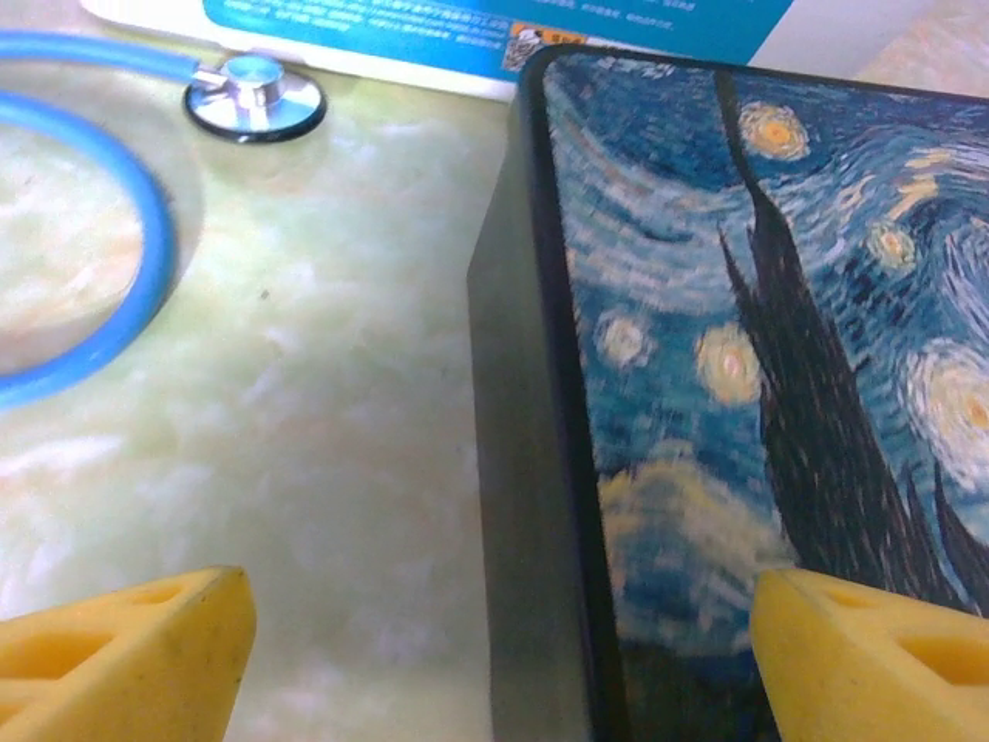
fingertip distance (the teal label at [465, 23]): 175 mm
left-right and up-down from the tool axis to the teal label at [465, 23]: left by 14 mm and up by 75 mm
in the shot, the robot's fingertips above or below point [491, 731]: above
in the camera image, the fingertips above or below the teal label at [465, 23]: below
